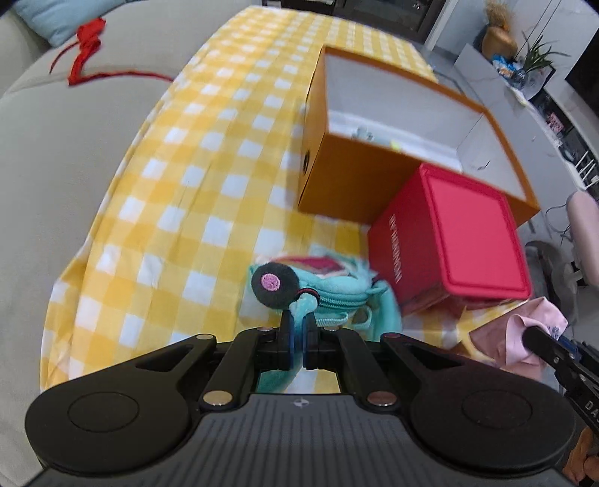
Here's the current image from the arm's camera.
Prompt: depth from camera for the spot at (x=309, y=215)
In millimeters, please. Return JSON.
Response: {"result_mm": 308}

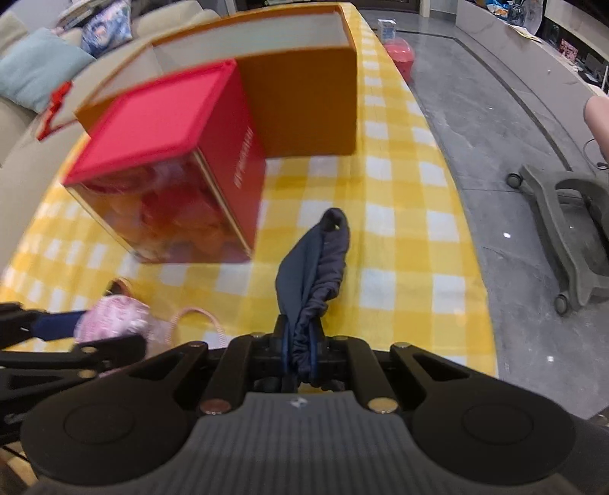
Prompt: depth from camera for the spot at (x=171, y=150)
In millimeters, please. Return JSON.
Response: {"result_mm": 132}

